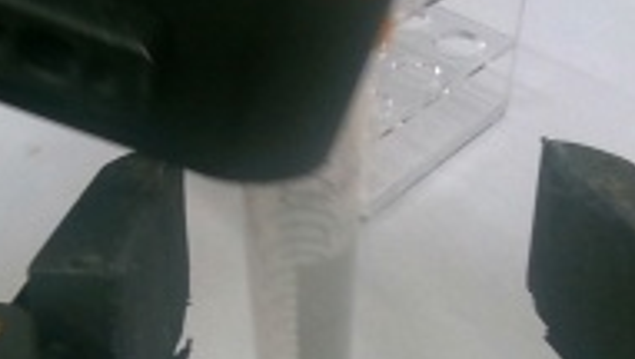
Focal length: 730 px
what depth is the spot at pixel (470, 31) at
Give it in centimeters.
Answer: Maybe 26.2cm.
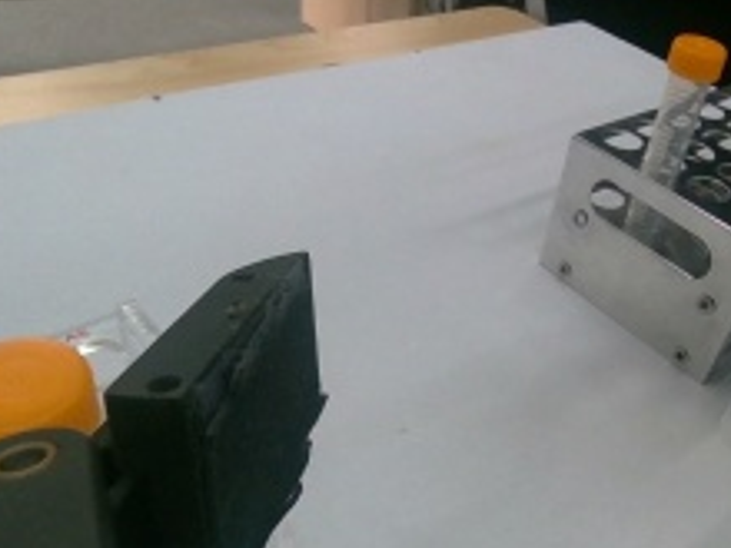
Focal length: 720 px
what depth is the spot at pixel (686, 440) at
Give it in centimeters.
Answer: Maybe 27.1cm.
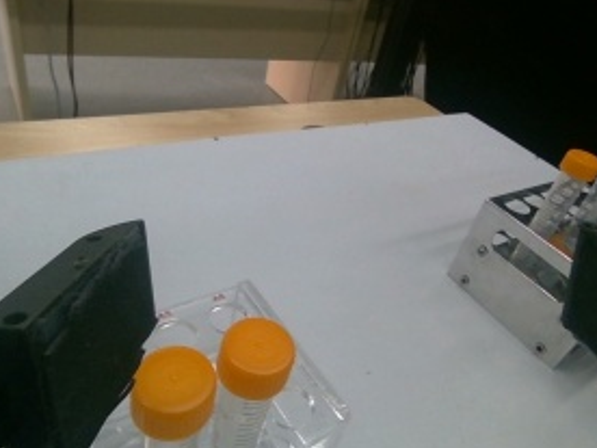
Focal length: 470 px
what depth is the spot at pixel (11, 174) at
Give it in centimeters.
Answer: Maybe 36.1cm.
